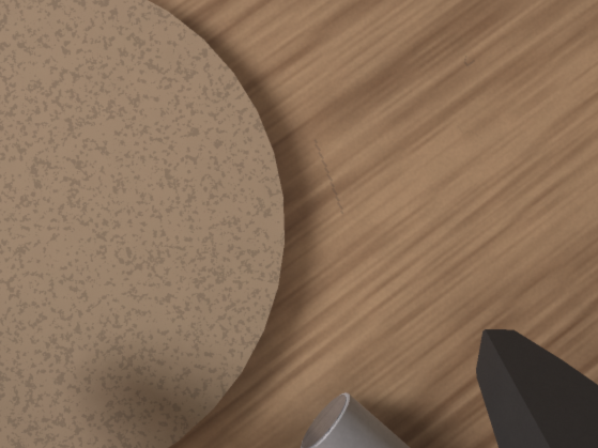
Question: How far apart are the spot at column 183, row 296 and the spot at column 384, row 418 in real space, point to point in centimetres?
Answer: Around 4.8 centimeters.

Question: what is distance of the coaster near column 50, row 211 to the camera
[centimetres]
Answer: Around 12.5 centimeters.

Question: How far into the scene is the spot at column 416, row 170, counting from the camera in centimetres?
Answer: Around 13.5 centimeters.

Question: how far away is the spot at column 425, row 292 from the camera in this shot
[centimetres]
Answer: Around 13.4 centimeters.

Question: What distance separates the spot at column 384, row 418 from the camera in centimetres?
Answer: Around 13.2 centimeters.

